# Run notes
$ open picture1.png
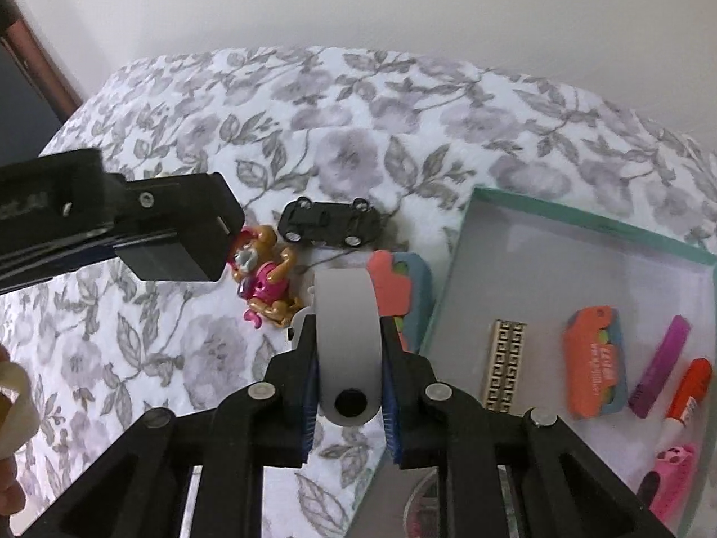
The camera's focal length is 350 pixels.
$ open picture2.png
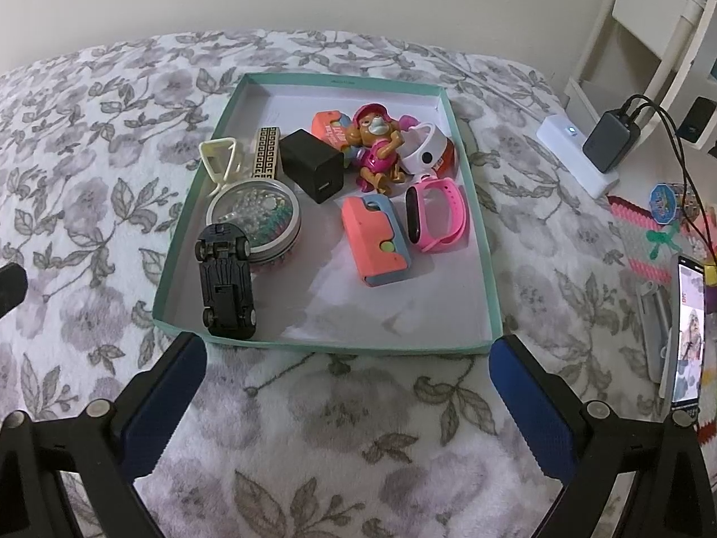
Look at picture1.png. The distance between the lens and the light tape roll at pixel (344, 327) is 10.2 centimeters.
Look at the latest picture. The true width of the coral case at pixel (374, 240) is 4.1 centimeters.
